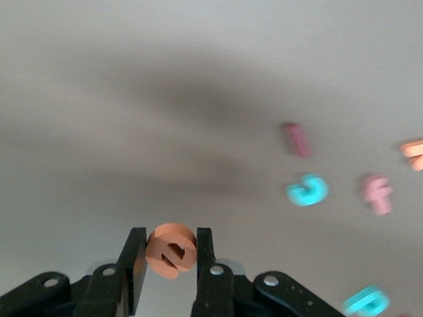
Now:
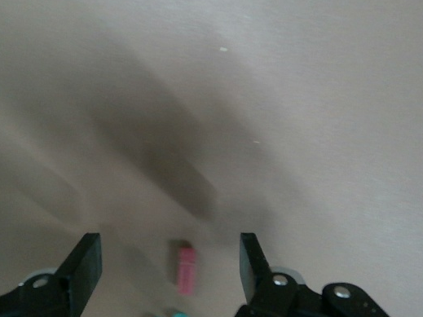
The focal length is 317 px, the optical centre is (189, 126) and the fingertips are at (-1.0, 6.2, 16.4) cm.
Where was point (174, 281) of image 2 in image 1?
[295, 151]
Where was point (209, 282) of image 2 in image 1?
[321, 141]
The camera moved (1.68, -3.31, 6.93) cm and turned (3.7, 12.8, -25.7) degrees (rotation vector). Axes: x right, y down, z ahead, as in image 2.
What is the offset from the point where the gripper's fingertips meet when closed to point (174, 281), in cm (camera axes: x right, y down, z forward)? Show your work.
In image 1: (295, 151)
Lens distortion: small
With the camera's turn undone = (295, 151) rotated by (-3.7, -12.8, 25.7) degrees = (199, 197)
Shift in y = 197 - 281 = -84 px
Pixels from centre = 197 - 126 = 71 px
Depth = (focal length * move down - pixels from centre * move ahead) / shift = (317 * (-3.31) - 71 * 6.93) / (-84) = (-1049.27 - 492.03) / (-84) = -1541.3 / (-84) = 18.3 cm
Right of the camera = (x - centre x) * depth / focal length = (174 - 189) * 18.3 / 317 = -0.9 cm
Down from the camera = (y - centre y) * depth / focal length = (281 - 126) * 18.3 / 317 = 8.9 cm
Offset = (right, down, depth) - fingertips = (-0.9, 8.9, 18.3) - (-1.0, 6.2, 16.4) = (0.1, 2.7, 1.9) cm
Would closing now pinch that exact spot? no
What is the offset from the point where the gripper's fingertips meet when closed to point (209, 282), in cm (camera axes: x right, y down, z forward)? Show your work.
In image 1: (321, 141)
Lens distortion: small
With the camera's turn undone = (321, 141) rotated by (-3.7, -12.8, 25.7) degrees = (224, 198)
Shift in y = 198 - 282 = -84 px
Pixels from centre = 198 - 126 = 72 px
Depth = (focal length * move down - pixels from centre * move ahead) / shift = (317 * (-3.31) - 72 * 6.93) / (-84) = (-1049.27 - 498.96) / (-84) = -1548.23 / (-84) = 18.4 cm
Right of the camera = (x - centre x) * depth / focal length = (209 - 189) * 18.4 / 317 = 1.2 cm
Down from the camera = (y - centre y) * depth / focal length = (282 - 126) * 18.4 / 317 = 9.1 cm
Offset = (right, down, depth) - fingertips = (1.2, 9.1, 18.4) - (-1.0, 6.2, 16.4) = (2.2, 2.9, 2.0) cm
Would closing now pinch that exact spot? no
